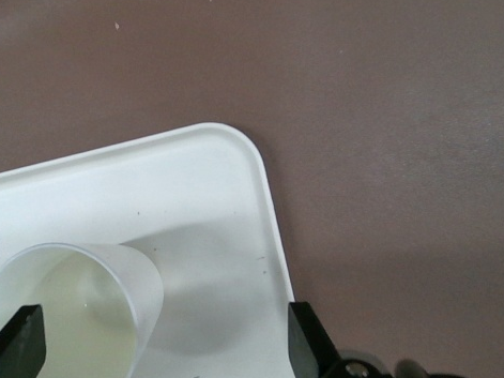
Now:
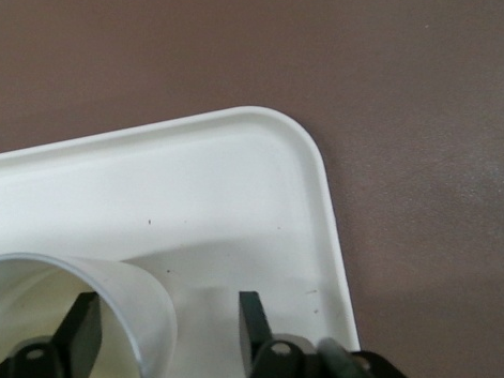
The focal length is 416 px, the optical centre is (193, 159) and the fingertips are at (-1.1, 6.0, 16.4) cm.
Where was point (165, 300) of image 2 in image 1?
[153, 270]
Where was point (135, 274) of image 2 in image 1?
[130, 253]
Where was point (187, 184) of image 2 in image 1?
[165, 183]
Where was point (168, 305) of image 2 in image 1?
[155, 274]
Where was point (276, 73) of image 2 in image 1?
[228, 94]
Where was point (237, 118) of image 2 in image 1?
[198, 131]
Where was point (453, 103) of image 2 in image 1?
[361, 110]
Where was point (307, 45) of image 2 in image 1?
[251, 70]
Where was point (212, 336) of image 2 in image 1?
[190, 294]
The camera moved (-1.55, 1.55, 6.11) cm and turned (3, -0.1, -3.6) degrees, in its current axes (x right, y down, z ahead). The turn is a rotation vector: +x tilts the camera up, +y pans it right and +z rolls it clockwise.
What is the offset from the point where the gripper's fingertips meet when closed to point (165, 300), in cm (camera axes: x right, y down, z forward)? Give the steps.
In image 1: (153, 270)
Lens distortion: small
Corrected for the turn = (153, 270) rotated by (-3, 0.1, 3.6) degrees = (145, 291)
Parallax in x = 145 - 165 = -20 px
Pixels from centre = 145 - 193 = -48 px
Depth = (focal length × move right - pixels from centre × move ahead) / parallax = (416 × (-1.55) - (-48) × 6.11) / (-20) = (-644.8 - (-293.28)) / (-20) = -351.52 / (-20) = 17.6 cm
Right of the camera = (x - centre x) × depth / focal length = (165 - 193) × 17.6 / 416 = -1.2 cm
Down from the camera = (y - centre y) × depth / focal length = (300 - 159) × 17.6 / 416 = 6.0 cm
Offset = (right, down, depth) - fingertips = (-1.2, 6.0, 17.6) - (-1.1, 6.0, 16.4) = (-0.1, 0.0, 1.2) cm
Between the fingers? maybe
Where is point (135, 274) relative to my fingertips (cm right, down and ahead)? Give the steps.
In image 1: (130, 253)
Lens distortion: small
Corrected for the turn = (130, 253) rotated by (-3, 0.1, 3.6) degrees = (123, 272)
Parallax in x = 123 - 135 = -12 px
Pixels from centre = 123 - 193 = -70 px
Depth = (focal length × move right - pixels from centre × move ahead) / parallax = (416 × (-1.55) - (-70) × 6.11) / (-12) = (-644.8 - (-427.7)) / (-12) = -217.1 / (-12) = 18.1 cm
Right of the camera = (x - centre x) × depth / focal length = (135 - 193) × 18.1 / 416 = -2.5 cm
Down from the camera = (y - centre y) × depth / focal length = (274 - 159) × 18.1 / 416 = 5.0 cm
Offset = (right, down, depth) - fingertips = (-2.5, 5.0, 18.1) - (-1.1, 6.0, 16.4) = (-1.4, -1.0, 1.7) cm
Between the fingers? no
